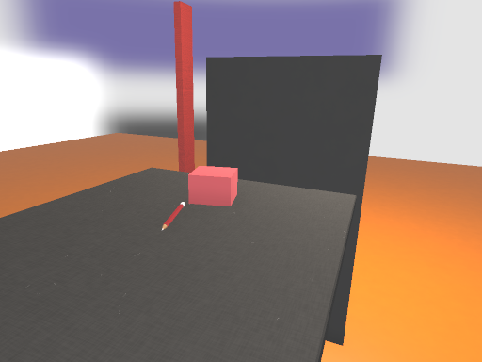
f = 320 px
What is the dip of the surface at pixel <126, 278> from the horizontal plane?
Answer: 0 deg
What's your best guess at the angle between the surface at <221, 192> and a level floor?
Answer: 90 deg
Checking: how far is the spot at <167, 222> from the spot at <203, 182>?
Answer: 12.8 centimeters
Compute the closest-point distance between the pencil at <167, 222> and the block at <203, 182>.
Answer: 1.6 centimeters
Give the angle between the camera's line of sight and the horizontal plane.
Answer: 16 deg
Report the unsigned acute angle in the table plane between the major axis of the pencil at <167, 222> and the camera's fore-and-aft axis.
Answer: 6 deg
